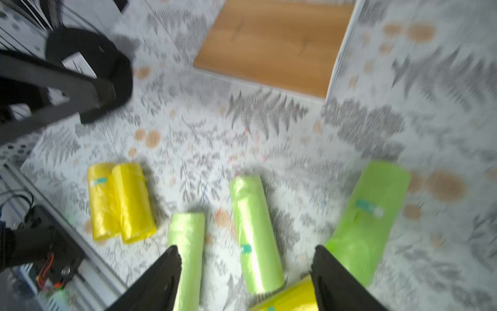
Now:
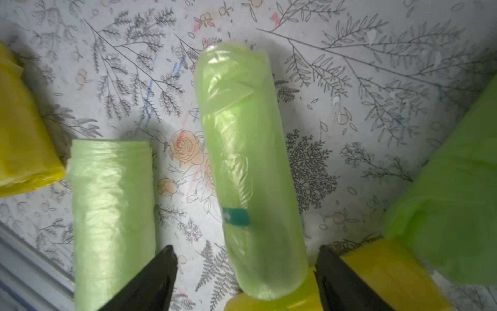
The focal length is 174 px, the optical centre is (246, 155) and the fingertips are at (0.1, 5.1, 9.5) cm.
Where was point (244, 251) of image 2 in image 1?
[250, 270]
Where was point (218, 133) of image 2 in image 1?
[239, 210]
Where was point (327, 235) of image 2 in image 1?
[298, 268]
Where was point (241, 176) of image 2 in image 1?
[248, 229]
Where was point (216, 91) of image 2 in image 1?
[238, 193]
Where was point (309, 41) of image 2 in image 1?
[279, 168]
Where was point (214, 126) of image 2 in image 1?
[238, 206]
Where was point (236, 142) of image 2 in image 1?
[246, 213]
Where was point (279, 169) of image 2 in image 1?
[266, 228]
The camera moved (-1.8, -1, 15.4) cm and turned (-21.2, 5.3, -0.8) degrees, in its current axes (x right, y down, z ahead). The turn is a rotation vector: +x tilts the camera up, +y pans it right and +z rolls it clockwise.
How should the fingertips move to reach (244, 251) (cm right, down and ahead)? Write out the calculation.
In image 1: (250, 270)
Lens distortion: small, but non-square pixels can throw off triangulation
Depth ≈ 10.7 cm
Right of the camera ≈ -0.1 cm
Down from the camera ≈ 5.5 cm
From the fingertips = (right, down, depth) - fingertips = (-0.1, 5.5, 10.7) - (0.1, 5.1, 9.5) = (-0.2, 0.4, 1.2) cm
Between the fingers? maybe
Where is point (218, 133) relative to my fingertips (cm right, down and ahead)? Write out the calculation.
In image 1: (239, 210)
Lens distortion: small, but non-square pixels can throw off triangulation
Depth ≈ 10.0 cm
Right of the camera = (x - centre x) × depth / focal length = (218 - 246) × 10.0 / 174 = -1.6 cm
Down from the camera = (y - centre y) × depth / focal length = (133 - 155) × 10.0 / 174 = -1.3 cm
From the fingertips = (right, down, depth) - fingertips = (-1.6, -1.3, 10.0) - (0.1, 5.1, 9.5) = (-1.7, -6.4, 0.5) cm
Between the fingers? no
